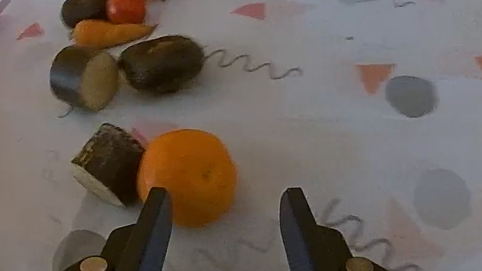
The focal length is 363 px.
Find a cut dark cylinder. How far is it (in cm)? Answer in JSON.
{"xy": [83, 77], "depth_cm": 18.5}
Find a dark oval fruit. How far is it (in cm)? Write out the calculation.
Location: (163, 64)
Endpoints: (123, 74), (206, 57)
Size in pixels = sqrt((206 - 123)^2 + (74 - 57)^2) = 85 px
Actual size ≈ 4.8 cm
Depth = focal length * actual size / size in pixels = 363 * 4.8 / 85 = 20.5 cm
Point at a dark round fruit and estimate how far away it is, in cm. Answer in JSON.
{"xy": [85, 5], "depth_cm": 25.3}
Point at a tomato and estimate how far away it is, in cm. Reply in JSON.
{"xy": [126, 6], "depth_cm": 24.8}
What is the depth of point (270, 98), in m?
0.195
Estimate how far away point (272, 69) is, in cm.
21.0
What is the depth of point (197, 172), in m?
0.138
